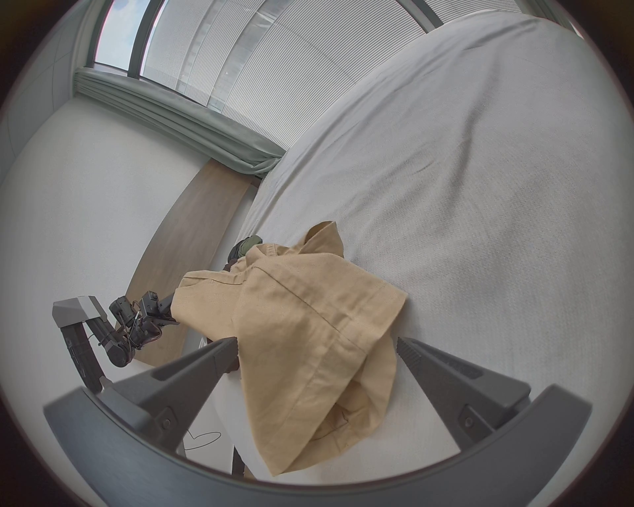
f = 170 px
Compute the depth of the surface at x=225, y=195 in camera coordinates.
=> 1.119 meters
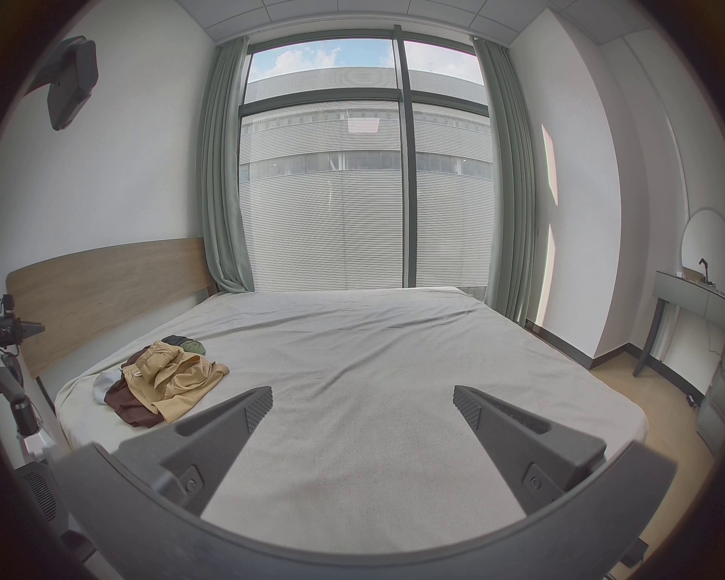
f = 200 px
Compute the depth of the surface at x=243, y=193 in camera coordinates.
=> 1.397 meters
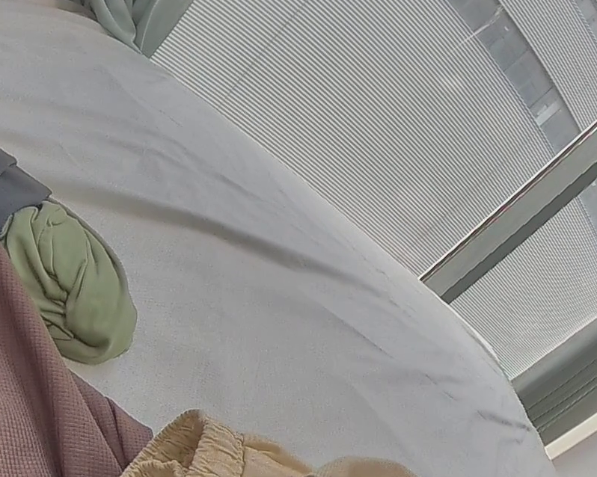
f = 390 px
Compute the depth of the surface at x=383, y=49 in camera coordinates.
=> 1.180 meters
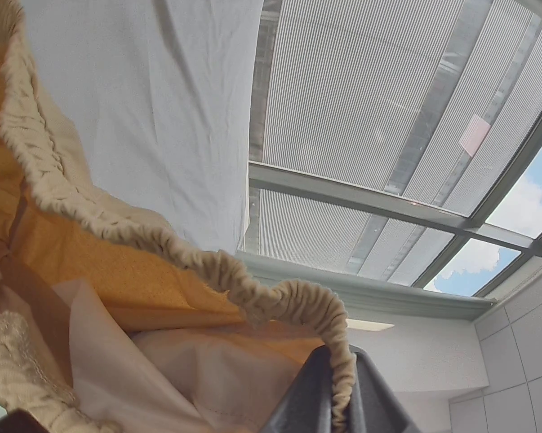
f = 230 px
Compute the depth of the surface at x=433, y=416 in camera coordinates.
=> 1.704 meters
